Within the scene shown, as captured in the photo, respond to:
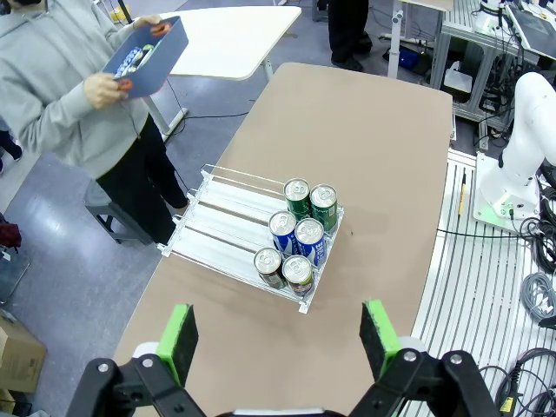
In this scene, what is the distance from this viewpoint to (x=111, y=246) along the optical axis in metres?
1.84

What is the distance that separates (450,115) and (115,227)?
1957mm

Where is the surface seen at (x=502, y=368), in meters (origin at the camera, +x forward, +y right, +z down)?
(0.580, 0.572, 0.405)

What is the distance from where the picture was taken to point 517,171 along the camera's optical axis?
64.3cm

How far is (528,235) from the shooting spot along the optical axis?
70.5 centimetres

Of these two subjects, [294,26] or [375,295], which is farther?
[294,26]

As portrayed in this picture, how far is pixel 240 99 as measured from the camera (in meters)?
2.33

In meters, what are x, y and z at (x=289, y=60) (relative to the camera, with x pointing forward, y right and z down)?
(2.448, 0.088, -1.274)

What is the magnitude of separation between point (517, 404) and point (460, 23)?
174.7 centimetres

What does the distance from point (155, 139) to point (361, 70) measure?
1.72 m

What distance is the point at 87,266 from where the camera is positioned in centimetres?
179.0

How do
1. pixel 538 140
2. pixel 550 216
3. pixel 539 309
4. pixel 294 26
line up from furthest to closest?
1. pixel 294 26
2. pixel 550 216
3. pixel 539 309
4. pixel 538 140

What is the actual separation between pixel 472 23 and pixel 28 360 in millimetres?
3315

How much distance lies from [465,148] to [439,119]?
1240 mm

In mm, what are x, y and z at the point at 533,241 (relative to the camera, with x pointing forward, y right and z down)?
(700, 748, 92)

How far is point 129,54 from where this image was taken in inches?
30.76

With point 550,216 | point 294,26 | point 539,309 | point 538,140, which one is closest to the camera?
point 538,140

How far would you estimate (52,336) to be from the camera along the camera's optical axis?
1564mm

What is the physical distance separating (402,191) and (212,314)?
526 mm

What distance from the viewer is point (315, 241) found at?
1.787 feet

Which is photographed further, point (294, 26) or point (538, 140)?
point (294, 26)

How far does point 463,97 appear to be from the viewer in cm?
174.6

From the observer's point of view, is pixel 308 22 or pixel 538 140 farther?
pixel 308 22
